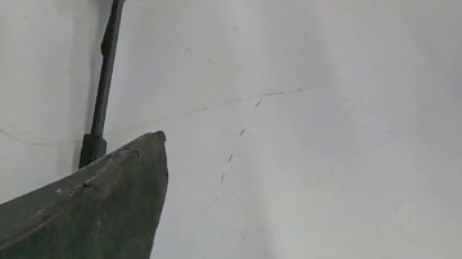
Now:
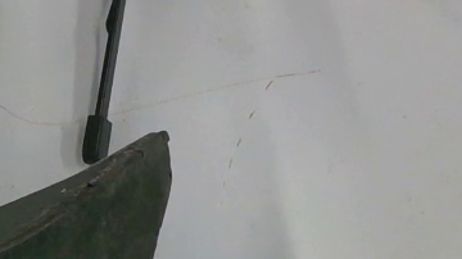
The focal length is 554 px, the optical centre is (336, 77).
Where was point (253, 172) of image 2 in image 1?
[245, 186]
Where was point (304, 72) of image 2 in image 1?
[292, 90]
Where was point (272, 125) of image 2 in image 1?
[262, 140]
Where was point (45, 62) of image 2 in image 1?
[41, 85]
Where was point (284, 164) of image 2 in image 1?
[274, 178]
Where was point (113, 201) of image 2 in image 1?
on the gripper
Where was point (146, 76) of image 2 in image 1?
[140, 97]
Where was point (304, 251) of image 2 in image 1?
out of view
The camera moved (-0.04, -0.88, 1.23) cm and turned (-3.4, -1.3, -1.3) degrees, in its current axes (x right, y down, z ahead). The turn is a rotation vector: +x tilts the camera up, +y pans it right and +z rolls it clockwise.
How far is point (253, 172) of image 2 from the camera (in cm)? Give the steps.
In image 1: (245, 186)
Lens distortion: small
With the camera's turn undone = (245, 186) rotated by (3.4, 1.3, 1.3) degrees = (257, 150)
Disparity in y = 150 - 172 = -22 px
Pixels from centre = 150 - 77 = 73 px
Depth = (focal length * move down - pixels from centre * move ahead) / disparity = (554 * (-0.88) - 73 * 1.23) / (-22) = (-487.52 - 89.79) / (-22) = -577.31 / (-22) = 26.2 cm
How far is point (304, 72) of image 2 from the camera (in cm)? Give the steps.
In image 1: (292, 90)
Lens distortion: small
With the camera's turn undone = (292, 90) rotated by (3.4, 1.3, 1.3) degrees = (305, 56)
Disparity in y = 56 - 72 = -16 px
Pixels from centre = 56 - 77 = -21 px
Depth = (focal length * move down - pixels from centre * move ahead) / disparity = (554 * (-0.88) - (-21) * 1.23) / (-16) = (-487.52 - (-25.83)) / (-16) = -461.69 / (-16) = 28.9 cm
